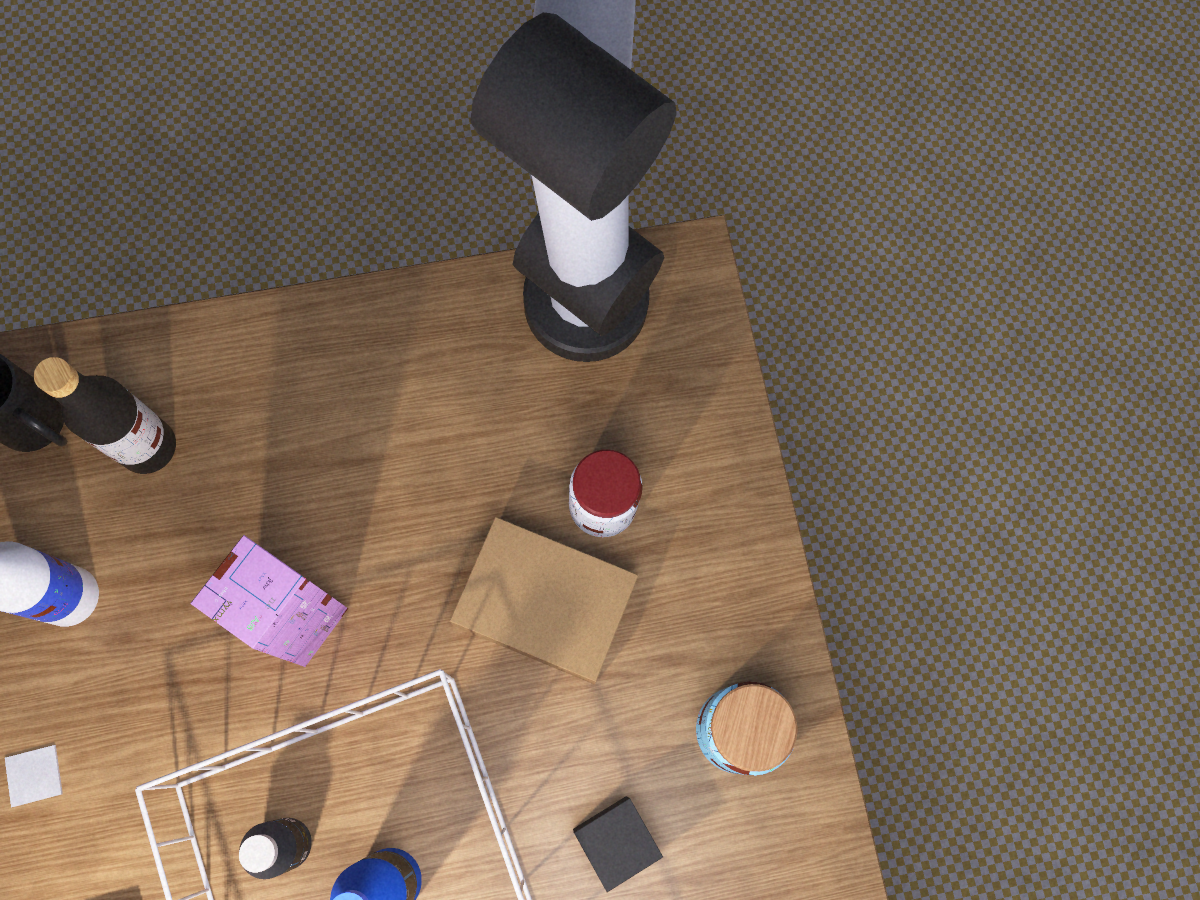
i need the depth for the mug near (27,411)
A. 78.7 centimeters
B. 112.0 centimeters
B
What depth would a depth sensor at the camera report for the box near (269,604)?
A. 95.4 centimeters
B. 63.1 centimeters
A
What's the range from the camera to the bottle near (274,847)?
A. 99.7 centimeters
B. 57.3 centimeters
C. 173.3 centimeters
A
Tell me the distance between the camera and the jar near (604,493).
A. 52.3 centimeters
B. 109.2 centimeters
B
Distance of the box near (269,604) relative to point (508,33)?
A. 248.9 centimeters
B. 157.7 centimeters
B
